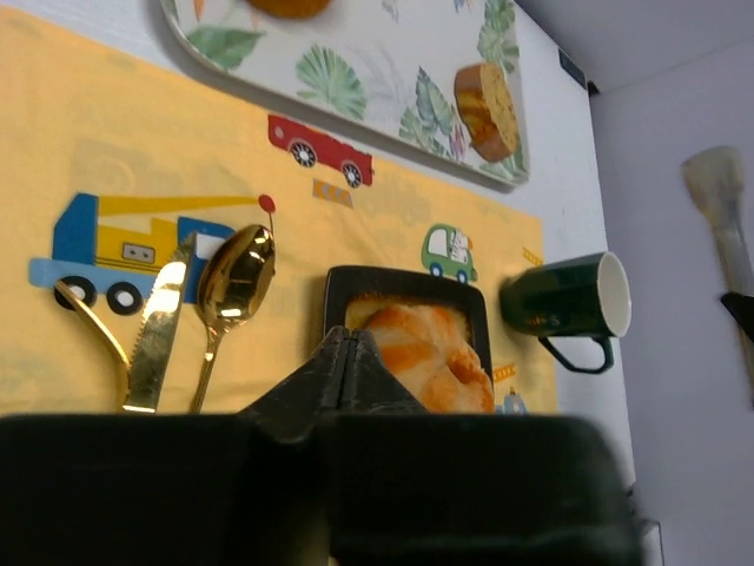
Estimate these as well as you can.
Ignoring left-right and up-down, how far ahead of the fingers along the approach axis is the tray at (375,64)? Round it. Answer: ~0.33 m
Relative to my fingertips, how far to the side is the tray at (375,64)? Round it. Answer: Right 0.01 m
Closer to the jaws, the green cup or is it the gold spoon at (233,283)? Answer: The gold spoon
